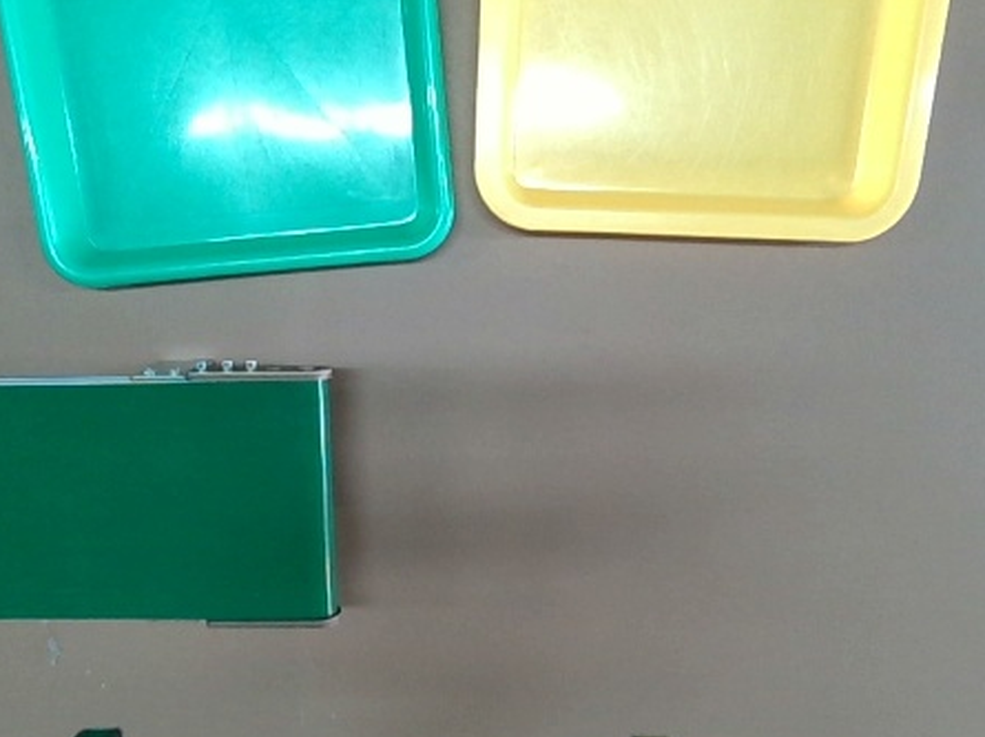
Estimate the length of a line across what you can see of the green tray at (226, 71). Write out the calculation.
Real size ≈ 25.1 cm
Opposite edges: (15, 102), (439, 66)
Size in pixels = √((439 - 15)² + (102 - 66)²) = 426 px
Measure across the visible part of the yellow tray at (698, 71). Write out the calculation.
Real size ≈ 26.3 cm
Opposite edges: (479, 76), (935, 76)
Size in pixels = 935 - 479 = 456 px
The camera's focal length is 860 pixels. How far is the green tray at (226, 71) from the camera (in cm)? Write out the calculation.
Distance from the camera = focal length × real size / size in pixels = 860 × 25.1 / 426 = 50.7 cm
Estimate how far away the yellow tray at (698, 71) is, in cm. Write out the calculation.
Distance from the camera = focal length × real size / size in pixels = 860 × 26.3 / 456 = 49.6 cm
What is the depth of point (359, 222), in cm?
53.8
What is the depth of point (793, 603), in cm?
60.2
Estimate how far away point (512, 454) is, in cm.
57.7
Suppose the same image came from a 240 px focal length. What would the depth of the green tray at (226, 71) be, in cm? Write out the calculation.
Distance from the camera = focal length × real size / size in pixels = 240 × 25.1 / 426 = 14.1 cm
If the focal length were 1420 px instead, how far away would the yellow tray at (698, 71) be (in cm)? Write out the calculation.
Distance from the camera = focal length × real size / size in pixels = 1420 × 26.3 / 456 = 81.9 cm
